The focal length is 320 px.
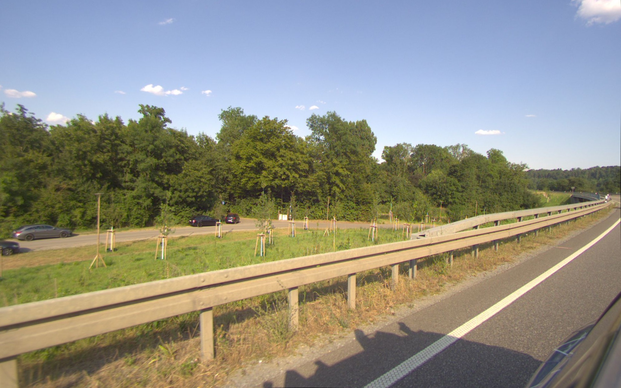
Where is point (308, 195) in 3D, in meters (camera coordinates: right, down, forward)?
(0.35, 0.89, 56.06)

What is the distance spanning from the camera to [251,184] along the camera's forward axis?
5674 cm

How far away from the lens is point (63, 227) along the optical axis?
32.5 metres

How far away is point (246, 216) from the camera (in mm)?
58981

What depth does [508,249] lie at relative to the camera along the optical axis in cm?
810

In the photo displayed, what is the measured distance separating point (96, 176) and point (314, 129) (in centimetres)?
3589

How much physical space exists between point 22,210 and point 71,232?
15.3ft

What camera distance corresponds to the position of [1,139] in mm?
39738

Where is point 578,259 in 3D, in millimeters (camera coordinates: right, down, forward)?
(5965, 1458, 7039)

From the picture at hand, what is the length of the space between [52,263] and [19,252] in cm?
501

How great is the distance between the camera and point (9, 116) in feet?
130

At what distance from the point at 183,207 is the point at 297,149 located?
21.3m

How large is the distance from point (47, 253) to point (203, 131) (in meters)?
39.9

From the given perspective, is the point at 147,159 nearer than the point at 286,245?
No

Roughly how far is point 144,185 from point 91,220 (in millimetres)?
7038

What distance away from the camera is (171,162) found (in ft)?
155

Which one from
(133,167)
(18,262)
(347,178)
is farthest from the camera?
(347,178)

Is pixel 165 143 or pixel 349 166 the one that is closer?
pixel 165 143

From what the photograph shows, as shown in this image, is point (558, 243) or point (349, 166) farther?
point (349, 166)

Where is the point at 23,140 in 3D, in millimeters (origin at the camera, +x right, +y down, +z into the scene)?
(-36782, -6240, 41703)

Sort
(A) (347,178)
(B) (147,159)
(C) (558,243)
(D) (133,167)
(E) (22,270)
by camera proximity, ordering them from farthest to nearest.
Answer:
(A) (347,178) → (D) (133,167) → (B) (147,159) → (E) (22,270) → (C) (558,243)

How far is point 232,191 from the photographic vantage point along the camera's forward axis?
5980 centimetres

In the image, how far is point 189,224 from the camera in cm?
4544
